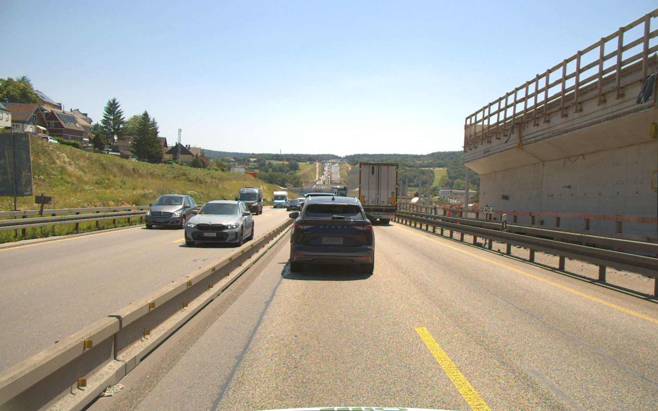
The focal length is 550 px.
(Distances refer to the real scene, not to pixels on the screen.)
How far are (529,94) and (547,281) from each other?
46.9 ft

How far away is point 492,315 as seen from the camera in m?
7.73

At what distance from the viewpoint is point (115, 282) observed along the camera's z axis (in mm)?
10170

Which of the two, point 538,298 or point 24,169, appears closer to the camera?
point 538,298

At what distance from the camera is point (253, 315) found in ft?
24.4

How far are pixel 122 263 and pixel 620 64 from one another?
1466 centimetres

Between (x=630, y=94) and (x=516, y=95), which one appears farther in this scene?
(x=516, y=95)

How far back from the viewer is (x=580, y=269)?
13.7 m

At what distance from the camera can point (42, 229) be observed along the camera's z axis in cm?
1922

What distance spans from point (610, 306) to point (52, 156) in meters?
69.1

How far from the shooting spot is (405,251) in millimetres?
17510

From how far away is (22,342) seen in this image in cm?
598

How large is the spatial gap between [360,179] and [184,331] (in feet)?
100

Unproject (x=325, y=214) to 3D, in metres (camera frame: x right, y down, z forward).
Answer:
(-0.18, 0.23, 11.11)

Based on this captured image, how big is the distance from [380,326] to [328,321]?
27.7 inches

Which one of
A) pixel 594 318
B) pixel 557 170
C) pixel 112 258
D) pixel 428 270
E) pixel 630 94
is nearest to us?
pixel 594 318

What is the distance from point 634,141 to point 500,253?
5405 millimetres

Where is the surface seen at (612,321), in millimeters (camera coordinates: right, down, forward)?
(3772, 1536, 7505)

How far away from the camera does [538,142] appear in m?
22.8

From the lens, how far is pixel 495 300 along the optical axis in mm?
8928

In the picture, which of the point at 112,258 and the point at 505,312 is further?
the point at 112,258

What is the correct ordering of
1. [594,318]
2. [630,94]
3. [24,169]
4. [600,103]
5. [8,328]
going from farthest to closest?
[24,169], [600,103], [630,94], [594,318], [8,328]

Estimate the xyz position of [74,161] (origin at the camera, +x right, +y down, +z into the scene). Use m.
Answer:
(-36.60, -5.48, 78.06)
